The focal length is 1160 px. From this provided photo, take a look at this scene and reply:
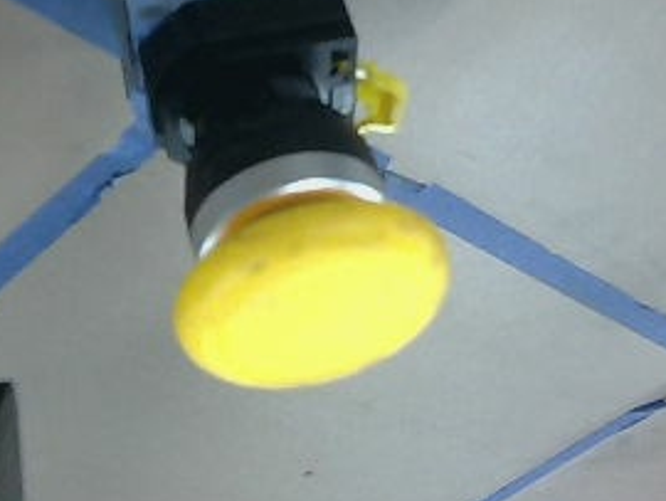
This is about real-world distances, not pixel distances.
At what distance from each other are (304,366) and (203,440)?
192mm

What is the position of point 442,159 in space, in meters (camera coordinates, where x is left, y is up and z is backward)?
(-0.025, 0.021, -0.264)

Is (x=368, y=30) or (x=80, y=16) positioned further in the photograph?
(x=368, y=30)

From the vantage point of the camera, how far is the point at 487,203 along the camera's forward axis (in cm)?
28.3

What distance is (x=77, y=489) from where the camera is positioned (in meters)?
0.343

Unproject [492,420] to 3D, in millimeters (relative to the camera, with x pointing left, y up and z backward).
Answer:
(-51, -54, -383)

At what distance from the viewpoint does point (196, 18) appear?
0.168 metres

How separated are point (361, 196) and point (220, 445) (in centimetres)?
21.2

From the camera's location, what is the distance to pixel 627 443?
43.0 cm

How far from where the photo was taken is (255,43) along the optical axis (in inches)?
6.48

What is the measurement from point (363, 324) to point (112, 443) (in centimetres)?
19.1

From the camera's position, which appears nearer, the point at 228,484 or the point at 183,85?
the point at 183,85

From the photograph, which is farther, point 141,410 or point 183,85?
point 141,410

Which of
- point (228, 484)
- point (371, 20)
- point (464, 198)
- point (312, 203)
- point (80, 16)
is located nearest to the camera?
point (312, 203)

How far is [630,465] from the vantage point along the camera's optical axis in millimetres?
449

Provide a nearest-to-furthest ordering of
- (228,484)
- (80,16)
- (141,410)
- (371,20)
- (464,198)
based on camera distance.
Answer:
1. (80,16)
2. (371,20)
3. (464,198)
4. (141,410)
5. (228,484)

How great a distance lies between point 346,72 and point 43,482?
20.3cm

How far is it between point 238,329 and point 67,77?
0.087m

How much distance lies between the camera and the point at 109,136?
22.7cm

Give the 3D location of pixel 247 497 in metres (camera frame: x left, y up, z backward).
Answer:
(0.027, -0.078, -0.378)

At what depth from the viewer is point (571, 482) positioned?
444 mm

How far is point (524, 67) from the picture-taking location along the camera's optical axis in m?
0.246

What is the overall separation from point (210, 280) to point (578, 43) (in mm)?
132
